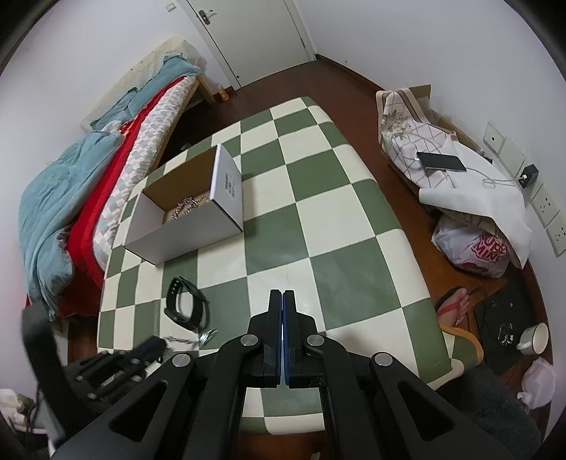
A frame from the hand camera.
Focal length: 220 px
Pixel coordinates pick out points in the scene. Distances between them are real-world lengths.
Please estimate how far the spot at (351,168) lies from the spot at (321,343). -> approximately 0.248 m
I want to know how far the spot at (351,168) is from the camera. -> approximately 0.268 m
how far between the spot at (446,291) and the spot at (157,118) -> approximately 1.430 m
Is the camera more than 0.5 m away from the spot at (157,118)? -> yes
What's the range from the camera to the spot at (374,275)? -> approximately 0.198 m
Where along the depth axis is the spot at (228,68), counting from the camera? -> approximately 1.624 m
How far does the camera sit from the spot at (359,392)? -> approximately 0.050 m
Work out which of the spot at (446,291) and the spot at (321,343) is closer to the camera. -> the spot at (321,343)
